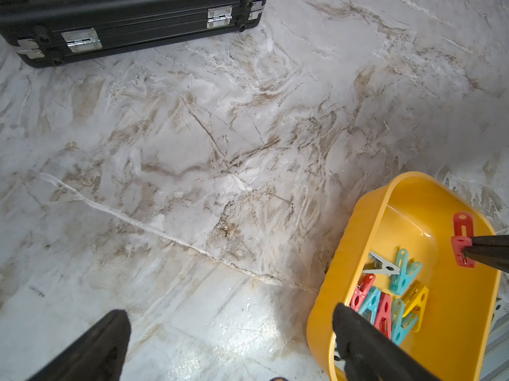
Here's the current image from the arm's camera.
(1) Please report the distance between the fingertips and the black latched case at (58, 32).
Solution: 11.4 in
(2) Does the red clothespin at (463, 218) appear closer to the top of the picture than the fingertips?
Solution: yes
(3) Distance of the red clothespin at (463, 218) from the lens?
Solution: 9.0 in
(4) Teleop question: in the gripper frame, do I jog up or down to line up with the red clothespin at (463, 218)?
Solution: down
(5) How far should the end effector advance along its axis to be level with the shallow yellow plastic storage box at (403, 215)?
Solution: 7.8 in
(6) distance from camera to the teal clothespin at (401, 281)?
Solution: 11.0 in
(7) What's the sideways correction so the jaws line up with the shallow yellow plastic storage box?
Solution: right: 9.6 in
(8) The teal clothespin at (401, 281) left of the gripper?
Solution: no
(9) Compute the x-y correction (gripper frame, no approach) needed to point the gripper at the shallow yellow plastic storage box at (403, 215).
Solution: right: 9.6 in, down: 2.8 in
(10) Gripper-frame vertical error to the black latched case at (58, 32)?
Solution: up: 5.1 in
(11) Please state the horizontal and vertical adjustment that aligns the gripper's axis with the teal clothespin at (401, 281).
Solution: right: 8.7 in, down: 5.1 in
